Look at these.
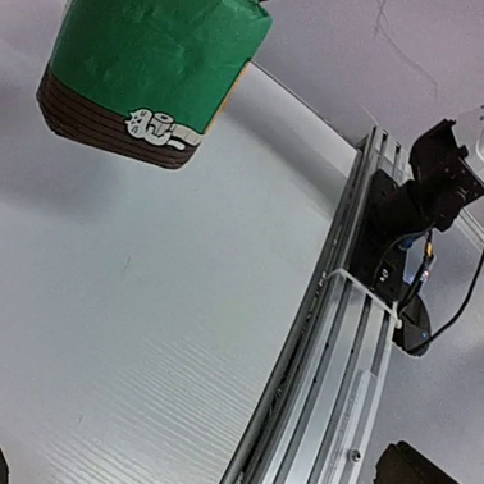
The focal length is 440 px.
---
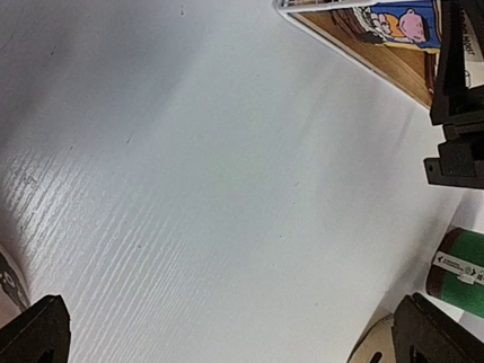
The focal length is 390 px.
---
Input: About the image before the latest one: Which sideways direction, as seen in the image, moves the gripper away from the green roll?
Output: right
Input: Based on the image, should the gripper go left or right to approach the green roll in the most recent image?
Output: right
